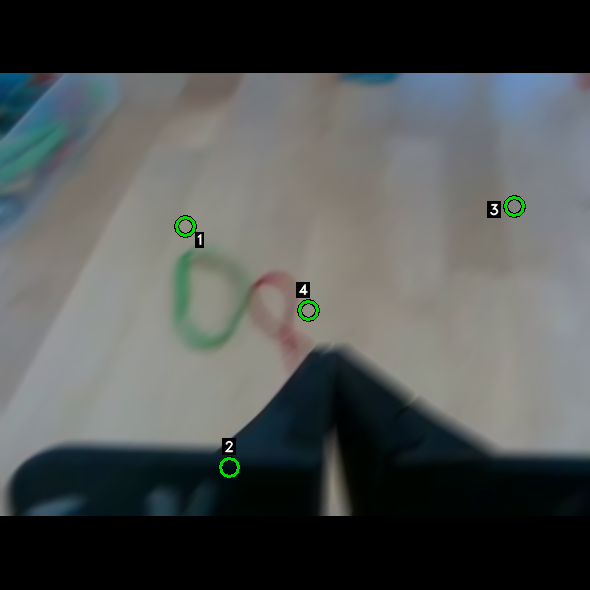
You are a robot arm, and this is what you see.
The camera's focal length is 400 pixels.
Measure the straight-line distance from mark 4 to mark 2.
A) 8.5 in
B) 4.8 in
A
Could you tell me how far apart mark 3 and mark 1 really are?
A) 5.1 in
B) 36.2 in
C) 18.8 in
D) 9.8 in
D
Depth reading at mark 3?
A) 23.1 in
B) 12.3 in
B
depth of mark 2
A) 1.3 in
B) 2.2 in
A
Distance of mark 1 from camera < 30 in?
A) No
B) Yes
B
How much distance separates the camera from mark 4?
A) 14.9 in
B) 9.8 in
B
